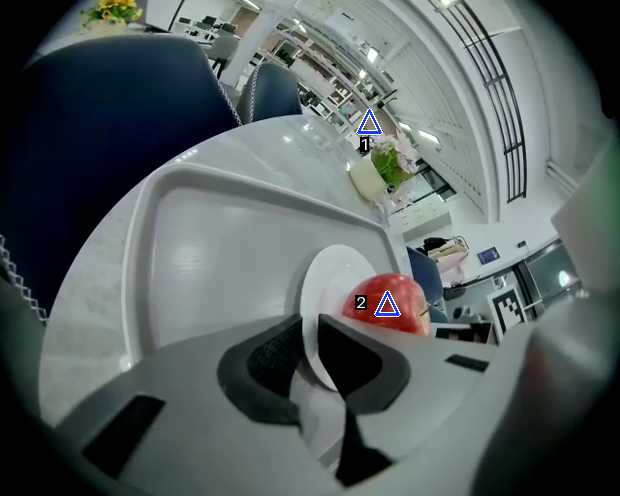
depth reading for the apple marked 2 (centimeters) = 10.0
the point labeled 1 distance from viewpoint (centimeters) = 415.4
